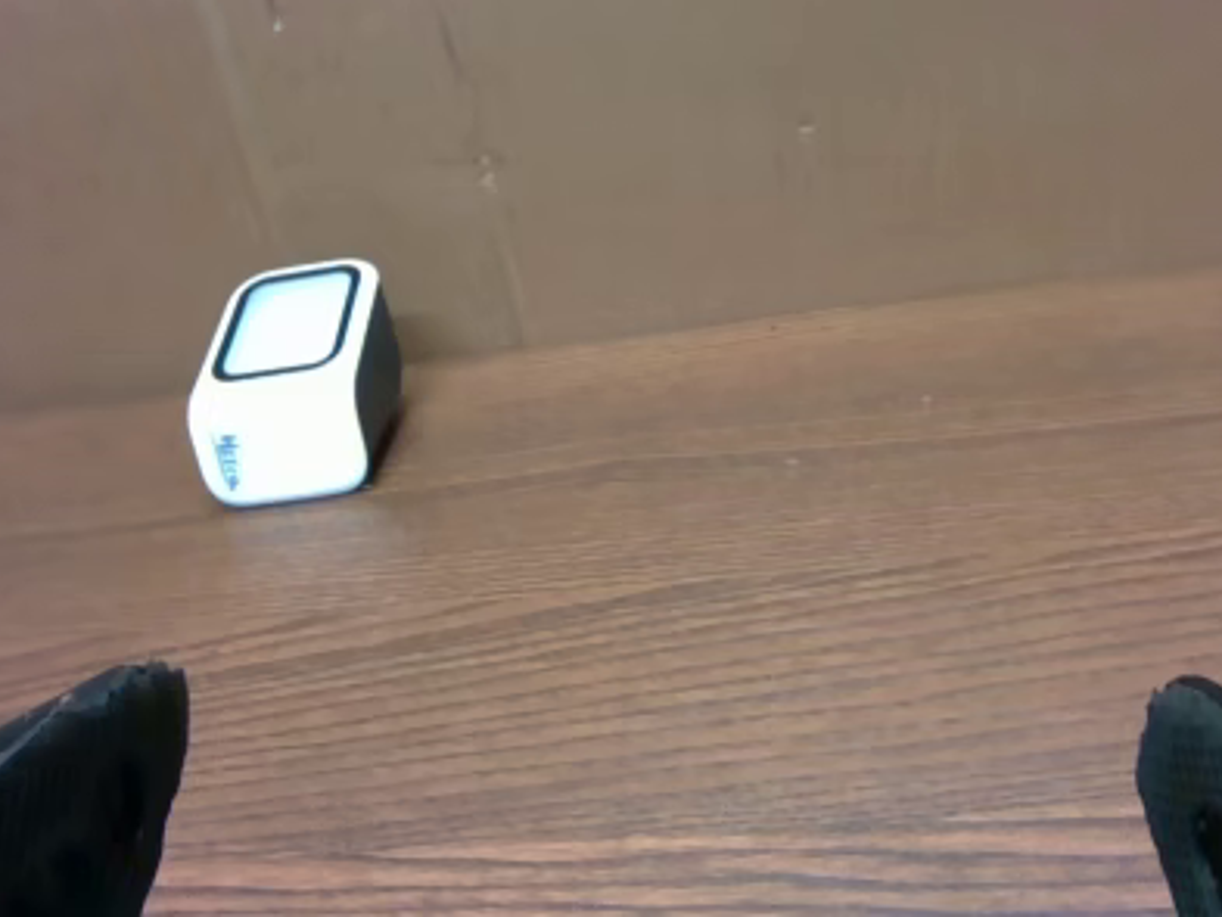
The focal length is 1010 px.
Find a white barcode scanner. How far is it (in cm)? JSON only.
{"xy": [293, 399], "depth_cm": 50.5}
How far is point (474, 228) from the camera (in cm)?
63.2
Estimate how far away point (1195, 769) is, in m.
0.086
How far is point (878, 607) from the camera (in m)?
0.379
